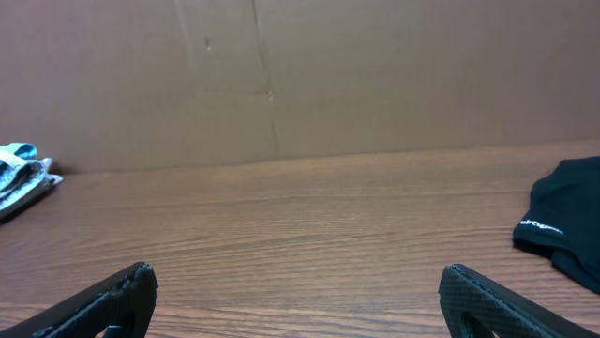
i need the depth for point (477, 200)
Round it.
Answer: In this image, the depth of point (477, 200) is roughly 43 centimeters.
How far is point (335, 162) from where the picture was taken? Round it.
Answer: Point (335, 162) is at a depth of 60 centimeters.
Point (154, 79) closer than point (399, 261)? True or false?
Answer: false
